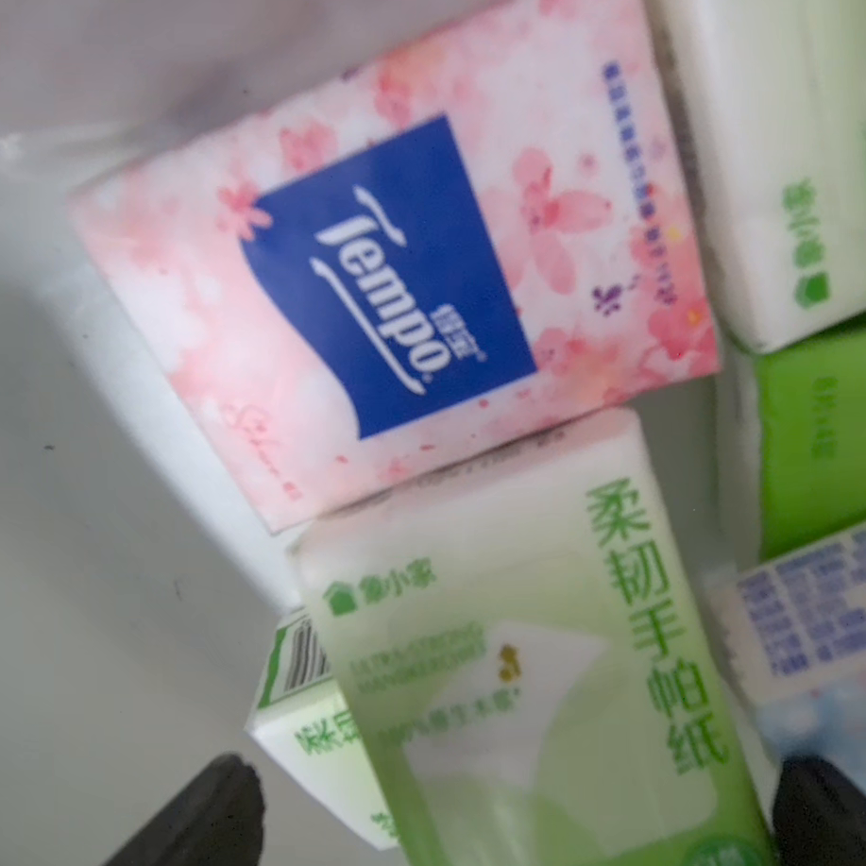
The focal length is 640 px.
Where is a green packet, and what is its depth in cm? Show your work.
Position in the image: (496, 589)
Edge pixels: (373, 765), (712, 658)
Size in pixels = √((712 - 373)² + (765 - 658)²) = 355 px
Actual size ≈ 5.1 cm
Distance = focal length × actual size / size in pixels = 640 × 5.1 / 355 = 9.2 cm
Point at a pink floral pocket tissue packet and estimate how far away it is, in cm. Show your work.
Position in the image: (401, 275)
Edge pixels: (172, 385), (675, 152)
Size in pixels = √((675 - 172)² + (385 - 152)²) = 554 px
Actual size ≈ 7.2 cm
Distance = focal length × actual size / size in pixels = 640 × 7.2 / 554 = 8.3 cm
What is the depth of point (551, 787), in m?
0.091
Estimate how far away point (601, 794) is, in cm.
9.1
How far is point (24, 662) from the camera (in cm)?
11.8
